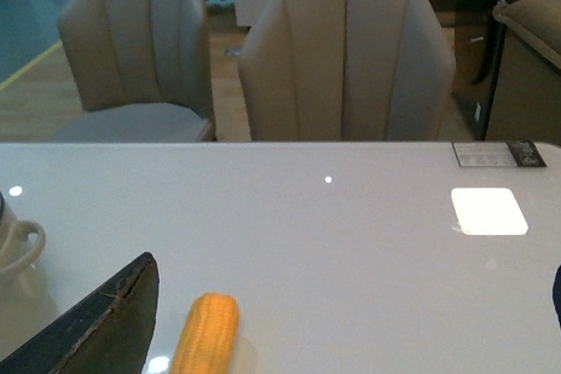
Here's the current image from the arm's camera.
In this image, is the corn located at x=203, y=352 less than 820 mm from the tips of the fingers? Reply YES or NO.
YES
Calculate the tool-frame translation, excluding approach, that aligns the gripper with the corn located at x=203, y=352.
left by 106 mm / down by 280 mm
